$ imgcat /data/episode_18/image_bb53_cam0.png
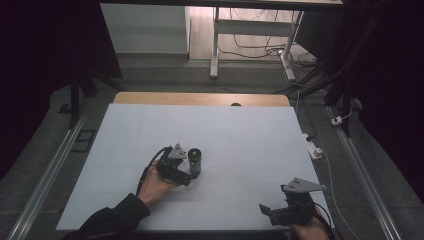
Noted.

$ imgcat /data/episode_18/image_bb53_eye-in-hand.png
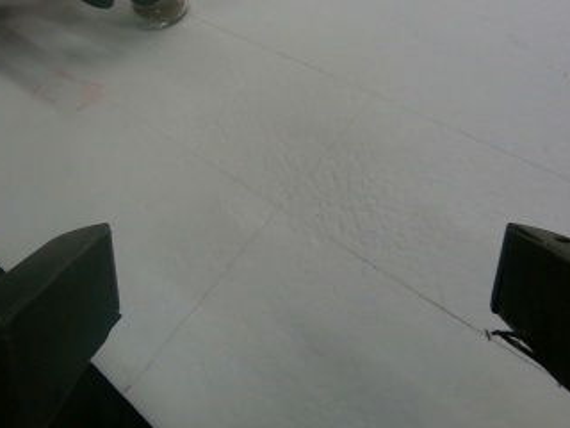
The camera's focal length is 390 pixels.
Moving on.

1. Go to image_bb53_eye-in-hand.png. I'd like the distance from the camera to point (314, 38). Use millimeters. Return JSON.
{"answer_mm": 257}
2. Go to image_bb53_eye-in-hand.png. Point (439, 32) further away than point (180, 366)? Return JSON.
{"answer": true}
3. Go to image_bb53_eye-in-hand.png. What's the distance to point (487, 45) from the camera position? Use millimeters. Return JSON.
{"answer_mm": 244}
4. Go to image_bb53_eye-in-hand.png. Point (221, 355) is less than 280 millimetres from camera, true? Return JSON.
{"answer": true}
